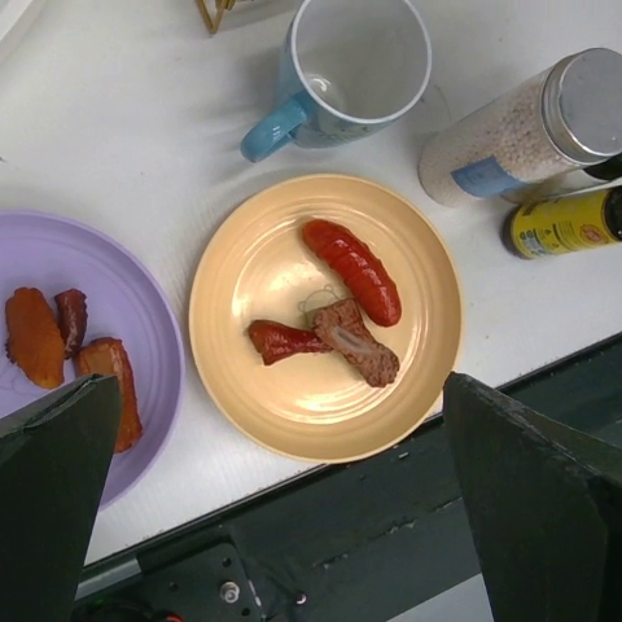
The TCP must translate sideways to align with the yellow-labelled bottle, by 20.7 cm to the right.
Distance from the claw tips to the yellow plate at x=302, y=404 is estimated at 25.7 cm.
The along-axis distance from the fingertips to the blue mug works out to 28.2 cm.
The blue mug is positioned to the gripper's right.
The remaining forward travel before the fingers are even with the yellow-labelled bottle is 18.9 cm.
